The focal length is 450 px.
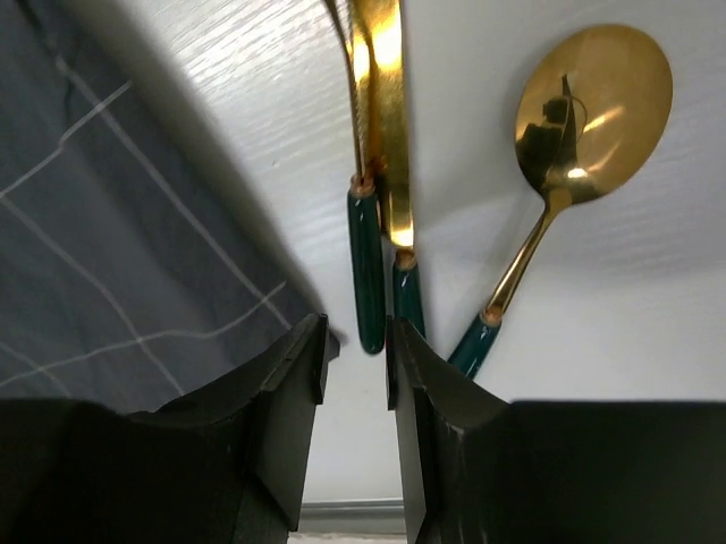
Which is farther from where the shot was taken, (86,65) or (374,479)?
(374,479)

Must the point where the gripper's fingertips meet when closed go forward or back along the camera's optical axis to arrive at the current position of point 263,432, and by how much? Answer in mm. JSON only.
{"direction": "back", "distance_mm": 66}

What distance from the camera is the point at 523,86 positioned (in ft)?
0.417

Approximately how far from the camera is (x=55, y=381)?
277 mm

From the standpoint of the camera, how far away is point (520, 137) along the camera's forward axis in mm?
129

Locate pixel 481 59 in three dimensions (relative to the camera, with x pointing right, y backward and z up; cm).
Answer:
(3.0, -12.4, 5.9)

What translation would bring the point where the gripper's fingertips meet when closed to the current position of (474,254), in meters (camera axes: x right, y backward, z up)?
(0.044, -0.017, 0.024)

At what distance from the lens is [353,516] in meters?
0.348

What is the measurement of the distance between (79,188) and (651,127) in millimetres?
198

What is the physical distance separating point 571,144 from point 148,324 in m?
0.201

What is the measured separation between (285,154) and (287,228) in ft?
0.103

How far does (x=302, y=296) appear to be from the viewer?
7.73 inches

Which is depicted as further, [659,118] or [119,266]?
[119,266]

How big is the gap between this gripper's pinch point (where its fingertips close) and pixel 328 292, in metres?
0.047

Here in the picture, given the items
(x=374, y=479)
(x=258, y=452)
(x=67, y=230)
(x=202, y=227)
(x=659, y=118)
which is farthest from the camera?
(x=374, y=479)

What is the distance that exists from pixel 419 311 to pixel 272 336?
2.59 inches

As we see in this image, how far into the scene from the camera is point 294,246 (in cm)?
18.0

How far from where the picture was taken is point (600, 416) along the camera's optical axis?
1.31 inches

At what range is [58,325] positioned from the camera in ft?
0.781

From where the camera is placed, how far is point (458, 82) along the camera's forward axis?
129mm

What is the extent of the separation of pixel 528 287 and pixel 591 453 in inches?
5.78

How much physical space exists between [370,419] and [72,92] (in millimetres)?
204

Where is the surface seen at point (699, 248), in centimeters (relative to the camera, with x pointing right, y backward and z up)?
(11.0, -14.8, 0.7)

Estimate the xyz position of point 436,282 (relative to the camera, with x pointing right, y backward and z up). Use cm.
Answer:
(2.5, -17.8, -0.6)

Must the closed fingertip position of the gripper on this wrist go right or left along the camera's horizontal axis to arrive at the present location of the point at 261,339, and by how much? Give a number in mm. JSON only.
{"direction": "left", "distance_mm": 44}

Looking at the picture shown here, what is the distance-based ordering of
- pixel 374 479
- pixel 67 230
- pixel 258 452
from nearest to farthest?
pixel 258 452, pixel 67 230, pixel 374 479

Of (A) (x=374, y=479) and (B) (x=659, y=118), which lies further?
(A) (x=374, y=479)
